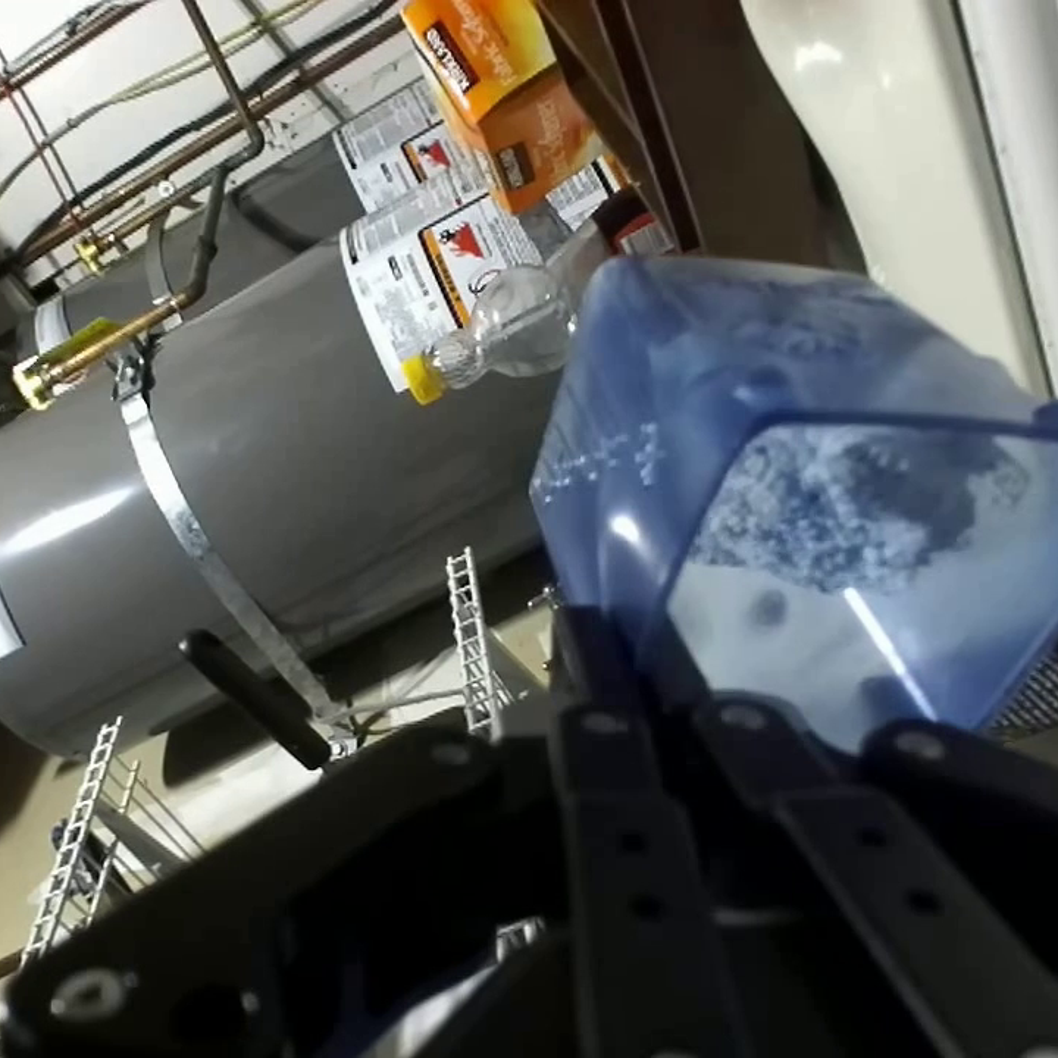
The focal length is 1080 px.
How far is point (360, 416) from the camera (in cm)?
123.1
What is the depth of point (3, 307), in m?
2.25
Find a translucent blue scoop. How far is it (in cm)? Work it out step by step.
Pixel: (908, 570)
Edge pixels: (566, 371), (1051, 641)
Size in pixels = √((1051 − 566)² + (641 − 371)²) = 555 px
True size ≈ 8.2 cm
Distance = focal length × true size ÷ size in pixels = 1080 × 8.2 ÷ 555 = 16.0 cm
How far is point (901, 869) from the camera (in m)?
0.09
